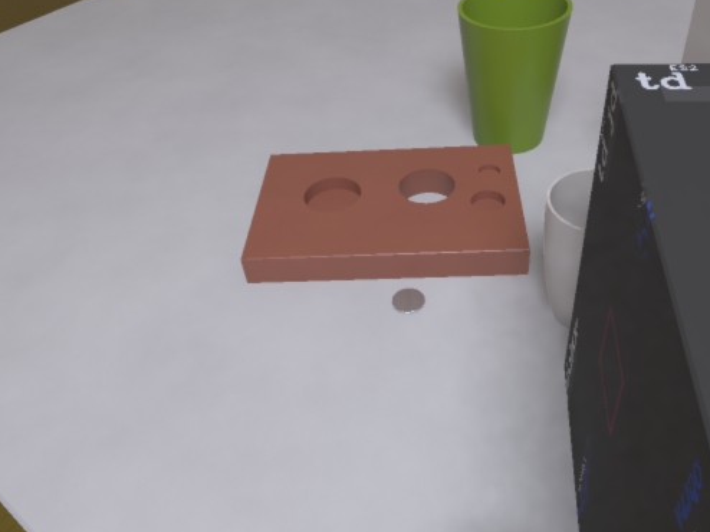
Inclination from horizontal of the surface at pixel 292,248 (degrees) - 0 deg
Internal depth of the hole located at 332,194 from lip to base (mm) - 10 millimeters
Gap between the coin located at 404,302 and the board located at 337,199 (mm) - 10 millimeters
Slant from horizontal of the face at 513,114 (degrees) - 83 deg
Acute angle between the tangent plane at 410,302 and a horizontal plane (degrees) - 1 deg
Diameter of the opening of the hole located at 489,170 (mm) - 14 millimeters
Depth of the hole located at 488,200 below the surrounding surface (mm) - 7 millimeters
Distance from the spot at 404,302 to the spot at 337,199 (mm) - 96 millimeters
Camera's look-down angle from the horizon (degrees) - 43 deg
